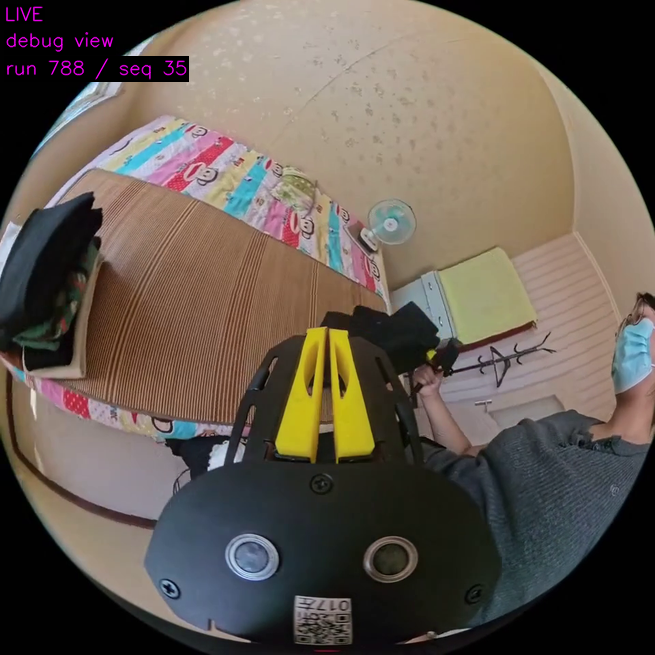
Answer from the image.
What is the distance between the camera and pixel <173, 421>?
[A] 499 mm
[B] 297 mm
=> [A]
